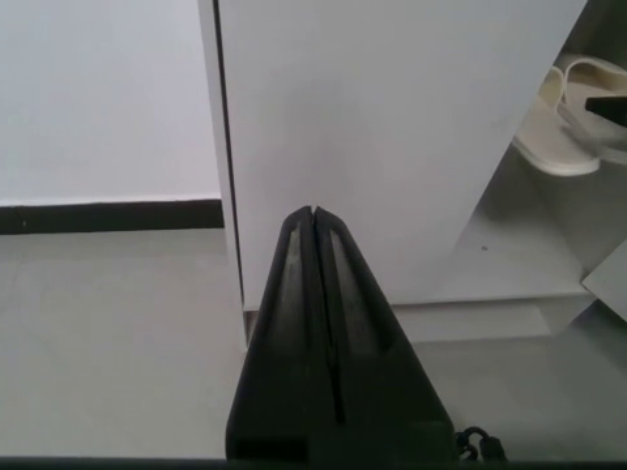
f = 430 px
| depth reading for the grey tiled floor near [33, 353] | 54 centimetres. |
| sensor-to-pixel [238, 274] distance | 42 centimetres. |
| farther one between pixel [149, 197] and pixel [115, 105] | Pixel [149, 197]. |
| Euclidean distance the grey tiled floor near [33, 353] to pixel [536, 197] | 72 centimetres. |
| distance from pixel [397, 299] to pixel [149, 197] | 39 centimetres. |
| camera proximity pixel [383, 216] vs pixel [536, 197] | Pixel [383, 216]. |
